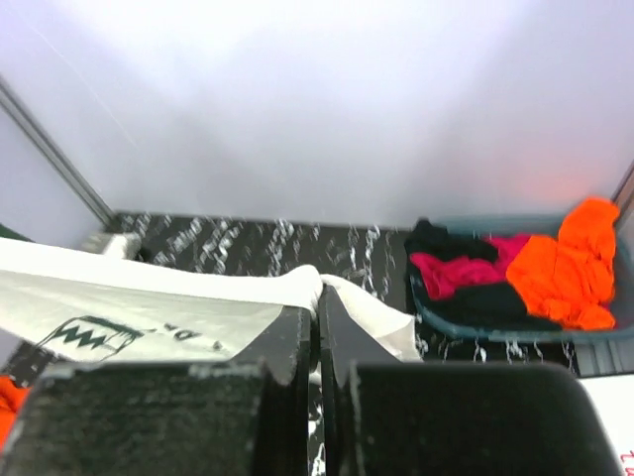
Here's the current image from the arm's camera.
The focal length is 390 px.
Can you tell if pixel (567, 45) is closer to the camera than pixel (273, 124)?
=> Yes.
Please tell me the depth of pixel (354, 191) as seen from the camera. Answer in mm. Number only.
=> 826
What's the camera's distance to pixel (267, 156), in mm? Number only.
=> 796
